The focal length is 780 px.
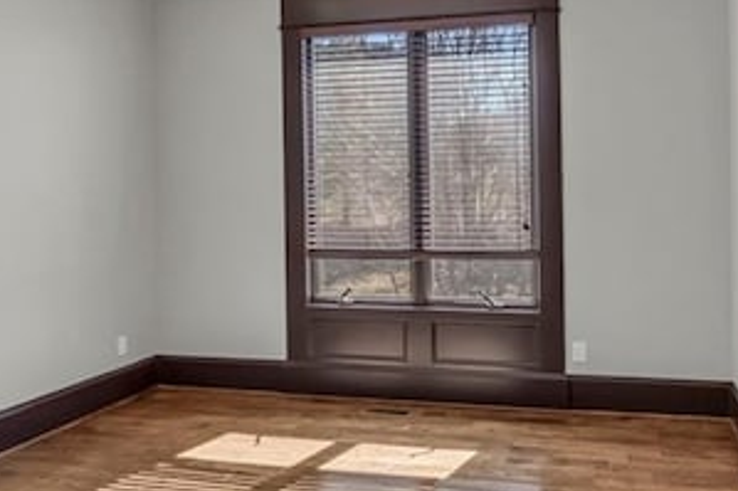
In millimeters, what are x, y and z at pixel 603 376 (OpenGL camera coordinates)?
(1344, -741, -4389)

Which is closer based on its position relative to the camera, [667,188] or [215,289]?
[667,188]

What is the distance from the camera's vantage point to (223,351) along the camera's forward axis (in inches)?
203

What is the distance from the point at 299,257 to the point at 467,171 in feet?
3.92

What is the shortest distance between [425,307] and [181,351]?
1693 mm

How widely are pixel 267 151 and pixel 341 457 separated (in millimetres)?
2069

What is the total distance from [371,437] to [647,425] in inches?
58.0

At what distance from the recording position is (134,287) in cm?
503

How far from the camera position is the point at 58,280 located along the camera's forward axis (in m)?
4.40

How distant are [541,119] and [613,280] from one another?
1.00 m

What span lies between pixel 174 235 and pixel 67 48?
1.38m

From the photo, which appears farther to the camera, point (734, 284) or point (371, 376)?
point (371, 376)

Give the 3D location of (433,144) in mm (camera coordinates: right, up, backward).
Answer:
(396, 616, -4646)

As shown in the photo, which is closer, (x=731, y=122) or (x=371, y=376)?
(x=731, y=122)

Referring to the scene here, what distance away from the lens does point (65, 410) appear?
14.5 ft

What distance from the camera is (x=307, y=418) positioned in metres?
4.46

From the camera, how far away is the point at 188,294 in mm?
5218

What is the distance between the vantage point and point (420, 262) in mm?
4754

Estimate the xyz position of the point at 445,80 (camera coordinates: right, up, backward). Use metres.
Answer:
(0.47, 1.00, -4.59)

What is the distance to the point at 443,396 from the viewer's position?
15.4 ft

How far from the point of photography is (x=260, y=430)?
4260 millimetres
